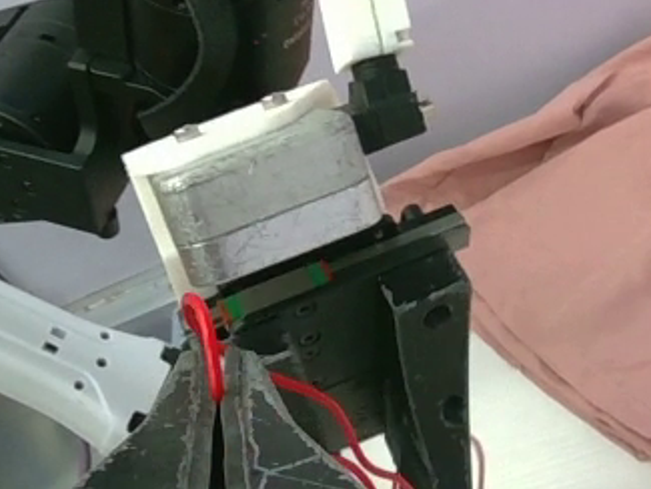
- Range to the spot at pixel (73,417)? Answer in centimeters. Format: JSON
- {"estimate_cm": 46.9}
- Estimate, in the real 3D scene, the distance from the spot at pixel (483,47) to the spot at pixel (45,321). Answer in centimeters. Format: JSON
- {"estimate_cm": 42.9}
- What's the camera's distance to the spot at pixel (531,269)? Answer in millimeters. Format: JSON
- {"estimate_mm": 623}
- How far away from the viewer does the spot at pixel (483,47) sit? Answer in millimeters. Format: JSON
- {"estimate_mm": 723}
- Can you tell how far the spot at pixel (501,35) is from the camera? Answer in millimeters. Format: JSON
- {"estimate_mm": 718}
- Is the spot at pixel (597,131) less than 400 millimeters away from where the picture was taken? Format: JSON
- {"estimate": false}
